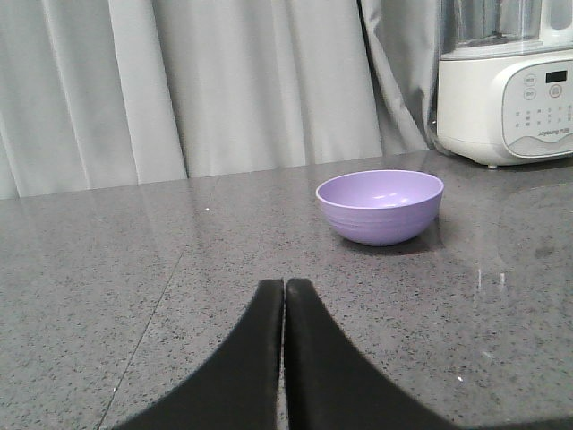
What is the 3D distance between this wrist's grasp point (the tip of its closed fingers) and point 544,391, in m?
0.228

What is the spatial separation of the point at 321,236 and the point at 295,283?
41.4cm

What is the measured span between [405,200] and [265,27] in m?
0.460

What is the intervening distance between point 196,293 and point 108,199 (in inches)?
17.28

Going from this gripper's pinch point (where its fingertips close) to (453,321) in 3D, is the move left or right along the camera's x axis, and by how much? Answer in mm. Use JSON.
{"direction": "right", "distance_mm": 127}

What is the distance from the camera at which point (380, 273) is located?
424 mm

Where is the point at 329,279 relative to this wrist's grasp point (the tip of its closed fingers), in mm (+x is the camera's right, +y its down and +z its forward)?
(40, 45, 305)

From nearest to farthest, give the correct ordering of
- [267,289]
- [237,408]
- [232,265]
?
[237,408] < [267,289] < [232,265]

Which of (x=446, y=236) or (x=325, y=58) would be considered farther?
(x=325, y=58)

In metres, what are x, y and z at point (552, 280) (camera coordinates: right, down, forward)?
(0.224, 0.068, 0.380)

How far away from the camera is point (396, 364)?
0.304 metres

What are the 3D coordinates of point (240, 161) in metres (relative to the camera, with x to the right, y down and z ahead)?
(-0.090, -0.074, 0.873)

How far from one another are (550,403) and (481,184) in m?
0.428

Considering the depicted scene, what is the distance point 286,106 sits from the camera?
0.849 meters

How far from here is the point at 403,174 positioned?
527mm

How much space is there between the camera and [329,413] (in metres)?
0.062

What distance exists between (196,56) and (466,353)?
699 millimetres

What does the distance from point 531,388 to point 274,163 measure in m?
0.655

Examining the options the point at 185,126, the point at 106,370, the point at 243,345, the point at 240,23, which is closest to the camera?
the point at 243,345

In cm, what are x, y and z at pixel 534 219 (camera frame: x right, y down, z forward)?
(27.6, 2.3, 50.4)

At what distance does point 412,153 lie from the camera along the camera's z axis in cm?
85.6

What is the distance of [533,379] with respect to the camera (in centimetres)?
27.8

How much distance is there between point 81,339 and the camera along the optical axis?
1.241 ft

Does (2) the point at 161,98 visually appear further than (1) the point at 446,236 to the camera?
Yes

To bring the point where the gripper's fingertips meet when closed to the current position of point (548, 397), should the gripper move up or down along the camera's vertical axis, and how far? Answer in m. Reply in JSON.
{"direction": "down", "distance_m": 0.085}

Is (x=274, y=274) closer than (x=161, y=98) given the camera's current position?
Yes

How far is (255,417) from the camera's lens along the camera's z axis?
61 millimetres
